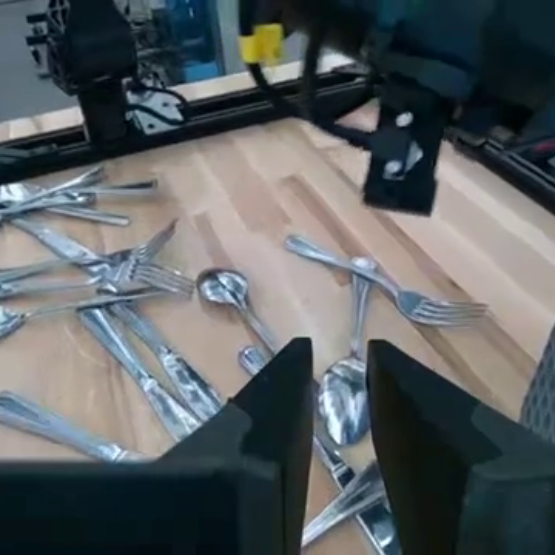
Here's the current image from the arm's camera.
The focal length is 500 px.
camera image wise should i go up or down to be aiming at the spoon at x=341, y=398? Down.
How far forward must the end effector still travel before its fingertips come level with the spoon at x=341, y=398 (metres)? 0.187 metres.
